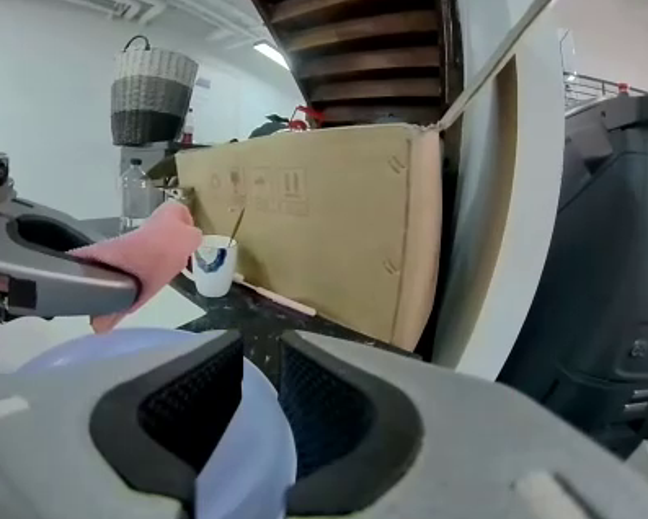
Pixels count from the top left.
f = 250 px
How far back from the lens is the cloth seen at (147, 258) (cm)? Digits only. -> 12.4
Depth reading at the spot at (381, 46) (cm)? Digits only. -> 147.6
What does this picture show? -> It shows a close view past a gripper's dark-padded jaws, with another gripper holding a pink cloth near a white mug and a large cardboard box.
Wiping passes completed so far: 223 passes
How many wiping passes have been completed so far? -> So far, 223 passes have been completed.
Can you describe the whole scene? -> A gripper with dark textured pads fills the bottom of the view, over a round pale lavender object, while another gripper on the left holds a pink cloth. Behind them are a white mug with a thin stick in it, a clear plastic bottle and a big cardboard box on a dark surface. A two-tone woven basket stands by a pale wall at the back, and a large dark case-like object is on the right.
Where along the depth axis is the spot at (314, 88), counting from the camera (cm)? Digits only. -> 204.4
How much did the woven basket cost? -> The photo can't show what the basket cost, so I can't tell.
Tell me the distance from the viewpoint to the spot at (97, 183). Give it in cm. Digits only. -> 154.6
